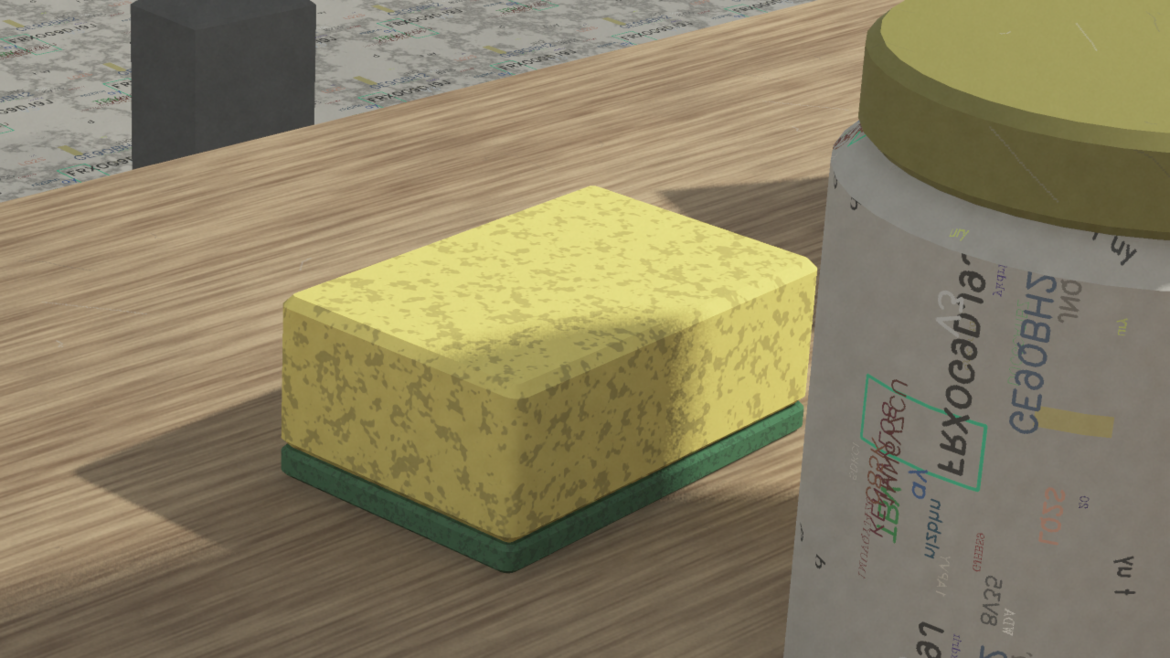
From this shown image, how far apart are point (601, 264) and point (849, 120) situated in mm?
229

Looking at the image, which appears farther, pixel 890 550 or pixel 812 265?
pixel 812 265

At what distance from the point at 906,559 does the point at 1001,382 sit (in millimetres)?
33

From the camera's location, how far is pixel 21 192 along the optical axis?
3291 millimetres

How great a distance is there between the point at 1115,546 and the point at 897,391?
0.121 ft

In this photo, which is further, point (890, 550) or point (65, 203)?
point (65, 203)

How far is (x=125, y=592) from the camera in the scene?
1.670 feet

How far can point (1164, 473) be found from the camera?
14.90 inches

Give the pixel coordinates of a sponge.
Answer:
(544,373)

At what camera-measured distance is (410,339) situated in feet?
1.725

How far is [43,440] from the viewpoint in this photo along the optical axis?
56.5cm

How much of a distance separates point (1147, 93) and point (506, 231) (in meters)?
0.221

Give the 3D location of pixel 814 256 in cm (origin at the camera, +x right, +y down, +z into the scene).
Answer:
(5.6, -1.8, 68.2)

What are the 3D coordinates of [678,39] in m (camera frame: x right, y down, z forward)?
(0.028, -0.087, 0.841)

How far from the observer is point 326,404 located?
541 mm

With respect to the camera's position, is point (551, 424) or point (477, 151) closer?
point (551, 424)

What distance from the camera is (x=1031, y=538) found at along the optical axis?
1.263 feet

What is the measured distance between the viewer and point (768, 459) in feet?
1.888
